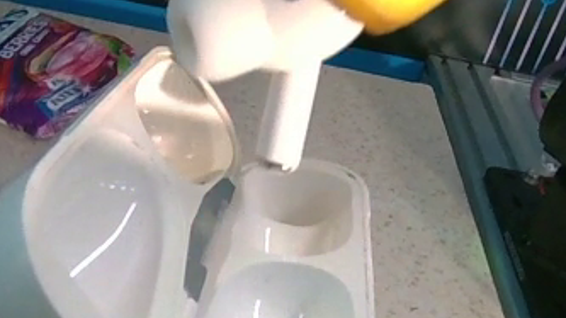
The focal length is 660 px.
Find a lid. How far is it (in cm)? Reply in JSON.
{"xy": [79, 261], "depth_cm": 5.7}
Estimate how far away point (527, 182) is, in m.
0.517
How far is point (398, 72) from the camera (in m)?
0.698
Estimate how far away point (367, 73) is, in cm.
63.9
